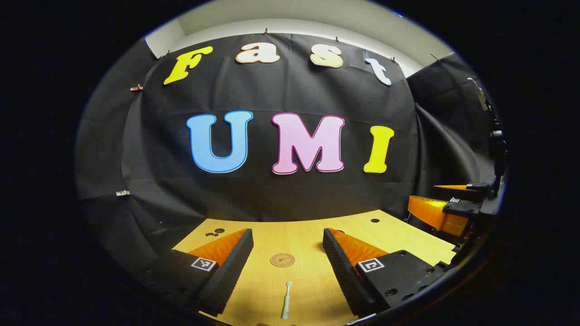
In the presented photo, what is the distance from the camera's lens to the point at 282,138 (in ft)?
2.162

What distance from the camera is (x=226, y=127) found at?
1.995 feet

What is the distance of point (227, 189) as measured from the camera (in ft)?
2.195

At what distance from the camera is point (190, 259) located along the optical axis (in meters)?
0.063

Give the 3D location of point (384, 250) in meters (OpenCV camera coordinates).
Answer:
(0.376, 0.371, 0.385)

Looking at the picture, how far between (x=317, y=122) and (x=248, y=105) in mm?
350

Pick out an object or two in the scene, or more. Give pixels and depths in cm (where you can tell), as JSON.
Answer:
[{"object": "round brown coaster", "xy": [282, 260], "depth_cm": 40.7}, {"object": "white toothbrush", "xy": [286, 299]}, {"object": "yellow wooden desktop", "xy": [303, 231], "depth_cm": 62.9}]

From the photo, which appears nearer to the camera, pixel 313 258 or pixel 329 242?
pixel 329 242

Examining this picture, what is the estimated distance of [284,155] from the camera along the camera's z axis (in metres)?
0.674

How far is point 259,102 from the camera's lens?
0.623m

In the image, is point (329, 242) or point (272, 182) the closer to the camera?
point (329, 242)

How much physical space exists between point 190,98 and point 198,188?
1.800 ft

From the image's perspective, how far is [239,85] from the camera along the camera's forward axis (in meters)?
0.600

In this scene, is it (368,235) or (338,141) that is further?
(338,141)

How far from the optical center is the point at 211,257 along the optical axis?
0.083 meters

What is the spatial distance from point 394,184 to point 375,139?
1.255ft

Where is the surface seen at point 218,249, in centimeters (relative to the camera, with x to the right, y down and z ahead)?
(-6.3, 8.3, 9.8)

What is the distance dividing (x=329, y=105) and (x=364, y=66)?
46.4 cm
